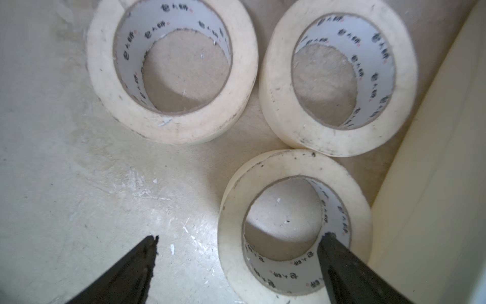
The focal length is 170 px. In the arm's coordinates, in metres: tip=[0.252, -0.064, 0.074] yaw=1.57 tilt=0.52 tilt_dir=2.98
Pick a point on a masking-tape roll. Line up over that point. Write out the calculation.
Masking-tape roll: at (264, 280)
Where the gripper would land: (238, 227)
Offset right in the picture ≈ 0.019 m
Offset up in the picture ≈ -0.037 m
Picture right, in the arm's axes = (cos(yaw), sin(yaw)) = (cos(1.57), sin(1.57)) = (0.001, 1.000)
Picture up, in the arm's axes = (-sin(yaw), cos(yaw)) = (-1.000, 0.001)
Move = offset right × picture right + offset up × picture up = 0.019 × (0.001, 1.000) + (-0.037) × (-1.000, 0.001) = (0.037, 0.019) m
Goal = tip + move = (0.252, -0.064) + (0.037, 0.019) = (0.289, -0.045) m
Distance to move = √(0.037² + 0.019²) = 0.042 m
Lined up before moving (within 0.02 m)? 0.042 ≥ 0.02, so no
